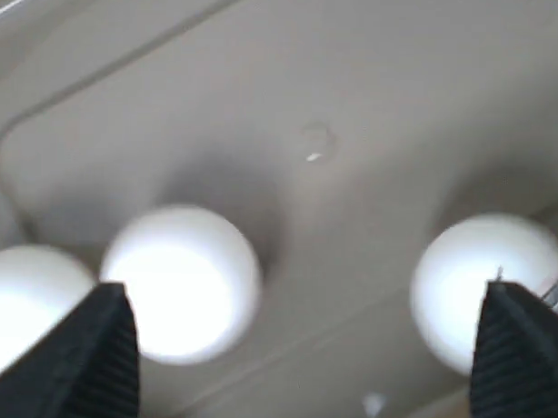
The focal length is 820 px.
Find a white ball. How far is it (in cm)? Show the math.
Location: (184, 263)
Edges: (151, 213), (223, 351)
Apparent size = sqrt((223 - 151)^2 + (351 - 213)^2) = 156 px
True size: about 4.0 cm
Depth = focal length * true size / apparent size = 820 * 4.0 / 156 = 21.0 cm
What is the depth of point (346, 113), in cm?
23.7
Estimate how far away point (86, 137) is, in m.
0.24
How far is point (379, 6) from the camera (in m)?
0.24
